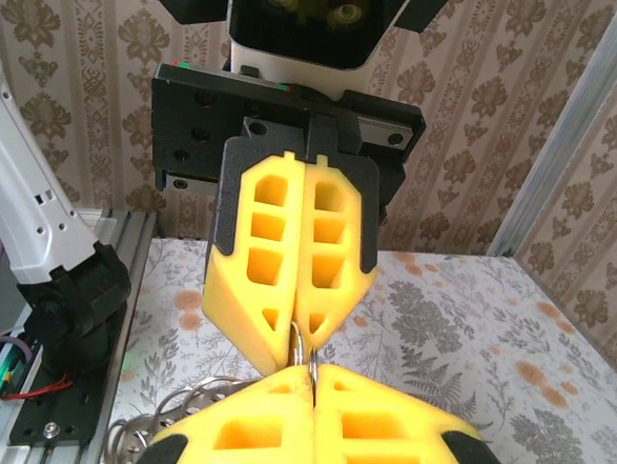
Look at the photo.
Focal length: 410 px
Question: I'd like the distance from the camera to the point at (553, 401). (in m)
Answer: 0.550 m.

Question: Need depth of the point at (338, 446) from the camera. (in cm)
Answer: 6.1 cm.

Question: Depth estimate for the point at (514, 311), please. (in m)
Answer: 0.696 m.

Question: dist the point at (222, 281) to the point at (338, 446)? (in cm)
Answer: 6.3 cm.

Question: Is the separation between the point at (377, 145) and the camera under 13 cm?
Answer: No.

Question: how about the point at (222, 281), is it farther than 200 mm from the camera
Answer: No.

